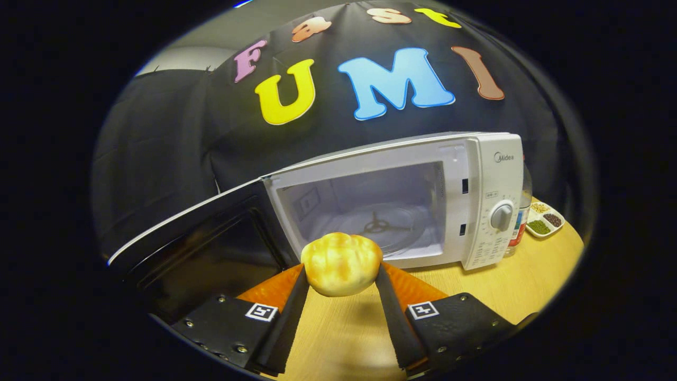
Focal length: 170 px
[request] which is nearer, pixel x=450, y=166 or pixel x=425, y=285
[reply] pixel x=425, y=285
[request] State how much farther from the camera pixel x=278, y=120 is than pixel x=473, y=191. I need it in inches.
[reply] approximately 15.3 in
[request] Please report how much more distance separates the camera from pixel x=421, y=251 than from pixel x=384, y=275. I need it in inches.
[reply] approximately 5.5 in
